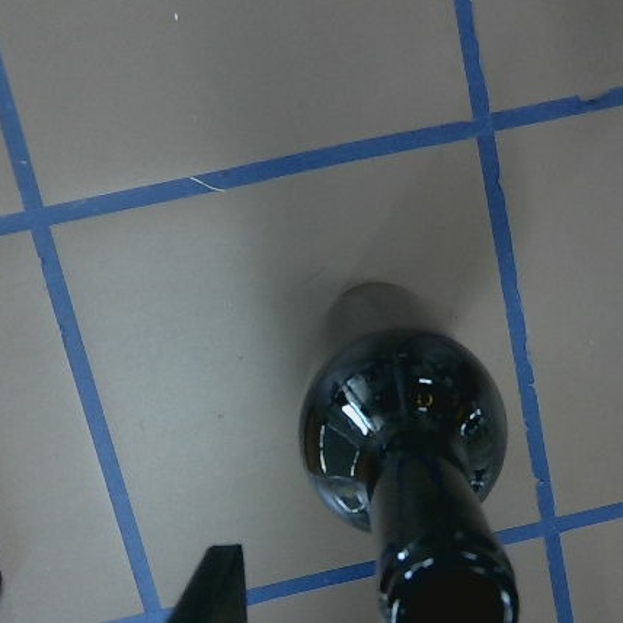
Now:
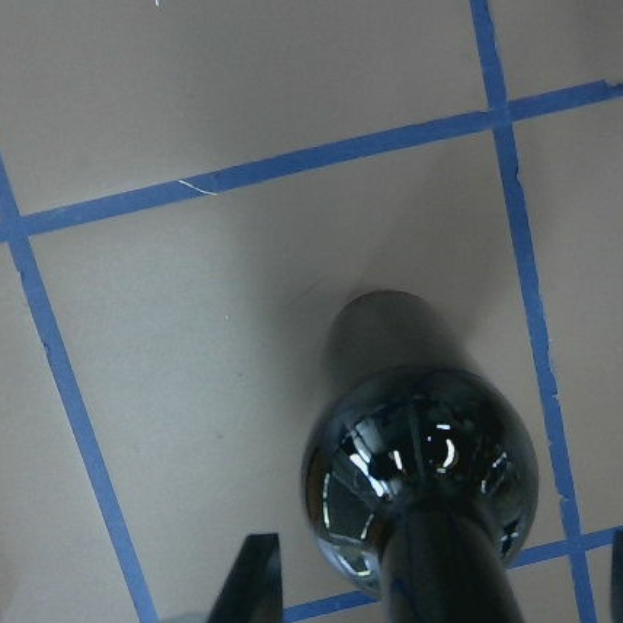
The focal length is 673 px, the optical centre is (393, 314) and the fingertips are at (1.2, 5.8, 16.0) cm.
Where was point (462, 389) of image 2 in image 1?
[443, 350]
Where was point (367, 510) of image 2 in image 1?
[354, 448]
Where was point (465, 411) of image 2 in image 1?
[445, 369]
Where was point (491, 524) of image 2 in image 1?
[465, 463]
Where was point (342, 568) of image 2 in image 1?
[340, 508]
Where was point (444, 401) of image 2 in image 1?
[427, 359]
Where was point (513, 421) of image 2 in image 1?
[488, 383]
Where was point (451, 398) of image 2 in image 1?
[433, 357]
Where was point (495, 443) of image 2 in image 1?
[471, 399]
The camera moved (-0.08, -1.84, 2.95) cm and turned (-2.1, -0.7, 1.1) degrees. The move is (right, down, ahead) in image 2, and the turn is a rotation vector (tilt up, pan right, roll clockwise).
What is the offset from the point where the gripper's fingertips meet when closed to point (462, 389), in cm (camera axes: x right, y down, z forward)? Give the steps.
Match in image 1: (443, 350)
Lens distortion: small
Without the rotation = (443, 350) rotated by (2.1, 0.7, -1.1) degrees = (452, 324)
Disparity in y = 324 - 389 = -65 px
Pixels from centre = 324 - 314 = 10 px
Depth = (focal length * move down - pixels from centre * move ahead) / disparity = (673 * (-1.84) - 10 * 2.95) / (-65) = (-1238.32 - 29.5) / (-65) = -1267.82 / (-65) = 19.5 cm
Right of the camera = (x - centre x) * depth / focal length = (462 - 393) * 19.5 / 673 = 2.0 cm
Down from the camera = (y - centre y) * depth / focal length = (389 - 314) * 19.5 / 673 = 2.2 cm
Offset = (right, down, depth) - fingertips = (2.0, 2.2, 19.5) - (1.2, 5.8, 16.0) = (0.8, -3.6, 3.5) cm
Would closing now pinch that exact spot? no
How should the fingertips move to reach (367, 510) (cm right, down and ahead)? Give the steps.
Match in image 1: (354, 448)
Lens distortion: small
Without the rotation = (354, 448) rotated by (2.1, 0.7, -1.1) degrees = (365, 423)
Disparity in y = 423 - 510 = -87 px
Pixels from centre = 423 - 314 = 109 px
Depth = (focal length * move down - pixels from centre * move ahead) / disparity = (673 * (-1.84) - 109 * 2.95) / (-87) = (-1238.32 - 321.55) / (-87) = -1559.87 / (-87) = 17.9 cm
Right of the camera = (x - centre x) * depth / focal length = (367 - 393) * 17.9 / 673 = -0.7 cm
Down from the camera = (y - centre y) * depth / focal length = (510 - 314) * 17.9 / 673 = 5.2 cm
Offset = (right, down, depth) - fingertips = (-0.7, 5.2, 17.9) - (1.2, 5.8, 16.0) = (-1.9, -0.6, 1.9) cm
Would closing now pinch that exact spot? no
